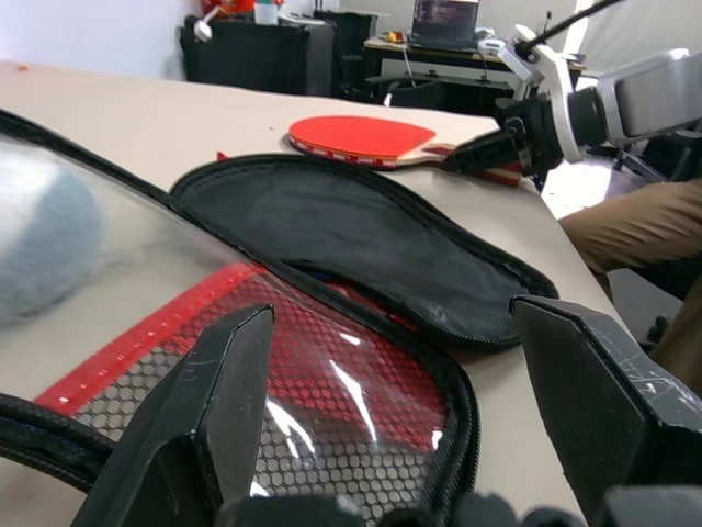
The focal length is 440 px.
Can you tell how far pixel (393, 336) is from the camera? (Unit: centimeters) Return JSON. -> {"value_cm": 18.7}
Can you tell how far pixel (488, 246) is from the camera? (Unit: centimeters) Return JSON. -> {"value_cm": 27.7}
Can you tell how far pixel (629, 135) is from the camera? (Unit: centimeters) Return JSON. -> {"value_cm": 34.5}
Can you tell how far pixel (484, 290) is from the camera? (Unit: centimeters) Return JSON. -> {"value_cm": 24.7}
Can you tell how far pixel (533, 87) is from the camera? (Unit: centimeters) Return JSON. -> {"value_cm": 38.9}
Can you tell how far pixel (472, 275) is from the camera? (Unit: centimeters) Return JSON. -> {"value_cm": 26.0}
